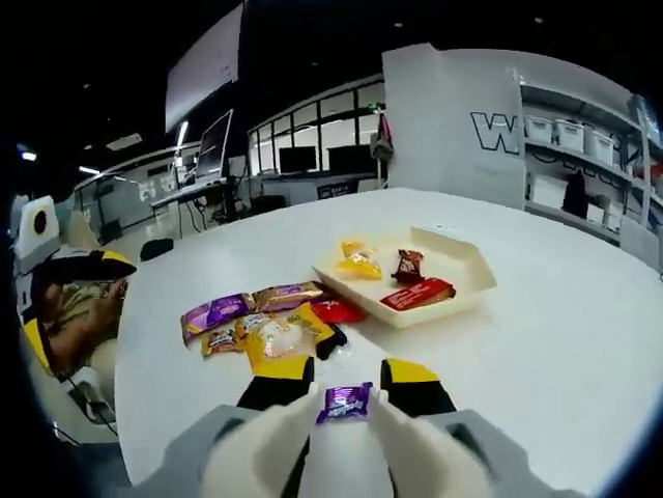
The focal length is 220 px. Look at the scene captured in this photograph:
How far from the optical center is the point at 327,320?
18.0 cm

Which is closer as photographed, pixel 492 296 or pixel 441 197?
pixel 492 296

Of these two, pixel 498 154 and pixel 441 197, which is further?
pixel 498 154

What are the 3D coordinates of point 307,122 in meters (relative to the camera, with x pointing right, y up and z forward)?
(-0.780, 2.914, 3.928)

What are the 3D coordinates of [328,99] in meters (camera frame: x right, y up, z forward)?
(-0.294, 3.139, 3.402)

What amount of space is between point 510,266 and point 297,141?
496.2 cm

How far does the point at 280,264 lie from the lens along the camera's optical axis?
0.318 metres

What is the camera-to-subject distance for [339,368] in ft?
0.491

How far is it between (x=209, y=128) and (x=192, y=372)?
93.3cm

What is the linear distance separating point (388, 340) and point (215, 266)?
29.5 centimetres

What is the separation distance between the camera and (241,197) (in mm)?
4404

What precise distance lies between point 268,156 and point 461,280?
18.517 feet

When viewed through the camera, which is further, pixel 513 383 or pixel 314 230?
pixel 314 230

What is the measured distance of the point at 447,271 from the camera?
268 millimetres

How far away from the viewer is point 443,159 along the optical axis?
2176 millimetres

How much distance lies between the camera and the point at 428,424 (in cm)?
4.9

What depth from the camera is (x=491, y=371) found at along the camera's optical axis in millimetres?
127

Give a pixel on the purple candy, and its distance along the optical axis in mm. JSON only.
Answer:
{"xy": [346, 400], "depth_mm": 120}
